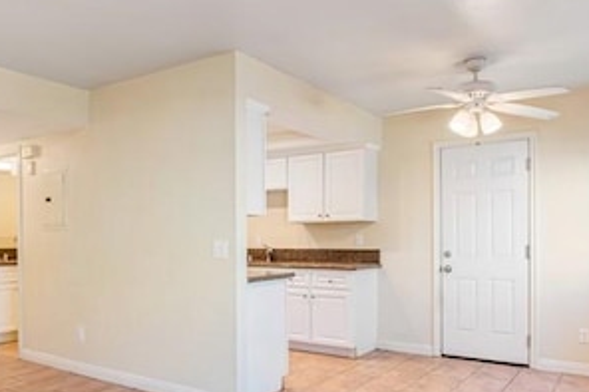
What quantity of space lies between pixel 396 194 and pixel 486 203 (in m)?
0.88

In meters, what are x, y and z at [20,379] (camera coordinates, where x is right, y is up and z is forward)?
(-2.39, -1.59, 4.20)

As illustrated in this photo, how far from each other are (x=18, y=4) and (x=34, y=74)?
1314 mm

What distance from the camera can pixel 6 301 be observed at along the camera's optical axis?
19.0 ft

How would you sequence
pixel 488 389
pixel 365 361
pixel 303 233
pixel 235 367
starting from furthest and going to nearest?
pixel 303 233, pixel 365 361, pixel 488 389, pixel 235 367

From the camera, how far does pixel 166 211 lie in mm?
4005

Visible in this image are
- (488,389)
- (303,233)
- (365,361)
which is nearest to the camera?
(488,389)

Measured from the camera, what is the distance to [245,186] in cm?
380

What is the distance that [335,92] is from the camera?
4924 millimetres

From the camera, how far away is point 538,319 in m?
5.02

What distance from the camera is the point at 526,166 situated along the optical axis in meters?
5.19

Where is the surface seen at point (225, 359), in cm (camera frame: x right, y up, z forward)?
(-50, -117, 363)

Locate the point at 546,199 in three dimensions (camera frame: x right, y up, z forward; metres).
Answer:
(2.21, -0.07, 5.09)

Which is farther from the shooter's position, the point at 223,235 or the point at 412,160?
the point at 412,160

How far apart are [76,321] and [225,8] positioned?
3.04 m

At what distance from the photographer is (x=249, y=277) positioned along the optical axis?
3926mm

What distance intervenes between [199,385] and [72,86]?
2714mm

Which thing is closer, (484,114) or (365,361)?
(484,114)

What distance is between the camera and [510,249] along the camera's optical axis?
17.0ft

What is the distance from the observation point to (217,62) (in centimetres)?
382

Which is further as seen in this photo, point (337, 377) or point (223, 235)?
point (337, 377)

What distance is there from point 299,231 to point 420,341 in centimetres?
180

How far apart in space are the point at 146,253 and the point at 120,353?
2.94 ft
